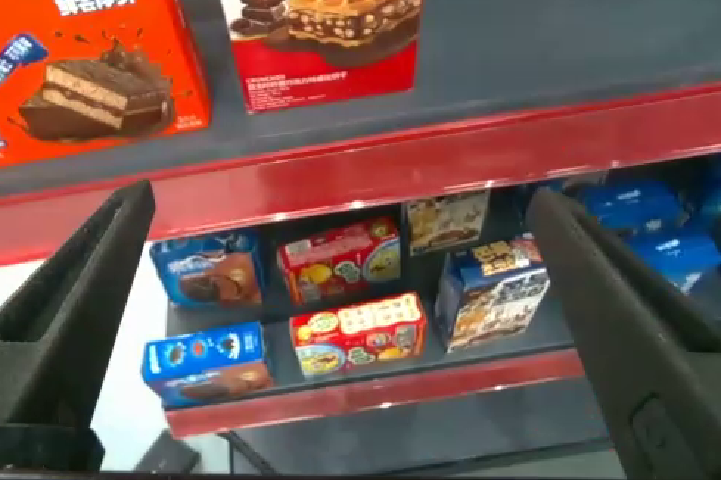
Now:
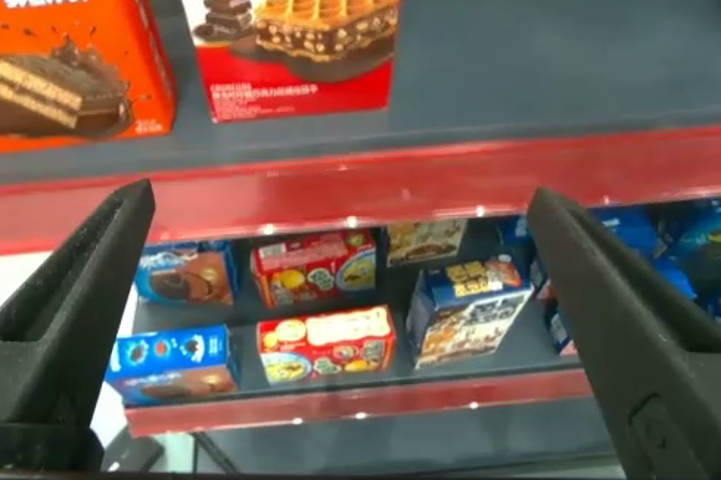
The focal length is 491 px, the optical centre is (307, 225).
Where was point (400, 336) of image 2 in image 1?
[430, 321]
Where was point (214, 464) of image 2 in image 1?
[250, 464]
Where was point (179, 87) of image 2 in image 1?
[214, 82]
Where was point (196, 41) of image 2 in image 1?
[233, 36]
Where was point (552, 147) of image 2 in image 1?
[575, 113]
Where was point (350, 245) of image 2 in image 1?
[373, 235]
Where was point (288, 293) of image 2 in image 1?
[316, 289]
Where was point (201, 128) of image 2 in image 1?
[237, 120]
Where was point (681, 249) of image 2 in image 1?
[704, 216]
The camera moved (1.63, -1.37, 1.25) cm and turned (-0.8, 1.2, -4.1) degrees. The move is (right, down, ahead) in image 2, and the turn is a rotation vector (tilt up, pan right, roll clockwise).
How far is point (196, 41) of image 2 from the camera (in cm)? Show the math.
Same point in image 1: (233, 36)
Lens distortion: small
Corrected for the turn = (233, 36) rotated by (0.8, -1.2, 4.1) degrees = (236, 22)
Disparity in x = 236 - 196 = 40 px
Pixels from centre = 236 - 307 = -71 px
Depth = (focal length * move right - pixels from centre * move ahead) / disparity = (491 * 1.63 - (-71) * 1.25) / 40 = (800.33 - (-88.75)) / 40 = 889.08 / 40 = 22.2 cm
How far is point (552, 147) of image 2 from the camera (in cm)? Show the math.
Same point in image 1: (575, 113)
Lens distortion: small
Corrected for the turn = (575, 113) rotated by (0.8, -1.2, 4.1) degrees = (570, 126)
Disparity in y = 126 - 147 = -21 px
Pixels from centre = 126 - 225 = -99 px
Depth = (focal length * move down - pixels from centre * move ahead) / disparity = (491 * (-1.37) - (-99) * 1.25) / (-21) = (-672.67 - (-123.75)) / (-21) = -548.92 / (-21) = 26.1 cm
